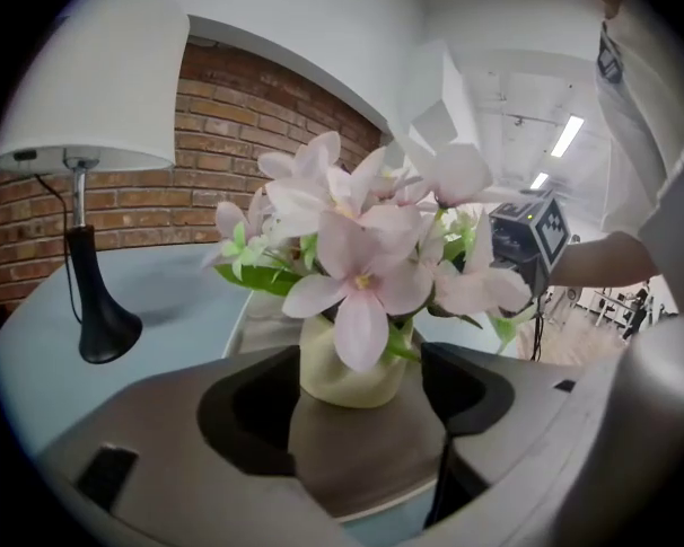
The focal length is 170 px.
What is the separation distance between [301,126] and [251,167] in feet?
0.811

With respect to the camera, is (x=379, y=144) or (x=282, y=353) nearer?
(x=282, y=353)

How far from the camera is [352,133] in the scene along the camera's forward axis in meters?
0.633

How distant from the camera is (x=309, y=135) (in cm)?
53.5

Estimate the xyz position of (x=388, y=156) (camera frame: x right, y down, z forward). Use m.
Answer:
(0.233, -0.599, 0.738)

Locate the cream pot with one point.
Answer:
(341, 375)

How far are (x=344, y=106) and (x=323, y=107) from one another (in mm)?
115

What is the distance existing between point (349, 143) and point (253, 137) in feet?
1.349

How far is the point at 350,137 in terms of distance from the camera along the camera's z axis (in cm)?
63.4

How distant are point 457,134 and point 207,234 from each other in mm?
1316

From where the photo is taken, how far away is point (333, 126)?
0.568 metres

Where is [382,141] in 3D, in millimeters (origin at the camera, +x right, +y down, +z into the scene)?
(204, -696, 738)

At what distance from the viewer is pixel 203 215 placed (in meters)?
0.442

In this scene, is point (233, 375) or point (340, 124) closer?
point (233, 375)

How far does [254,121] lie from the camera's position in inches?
16.12

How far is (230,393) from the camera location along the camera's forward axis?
0.052 metres

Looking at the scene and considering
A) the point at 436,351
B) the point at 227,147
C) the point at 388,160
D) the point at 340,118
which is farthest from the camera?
the point at 388,160

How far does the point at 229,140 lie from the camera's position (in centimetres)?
39.7
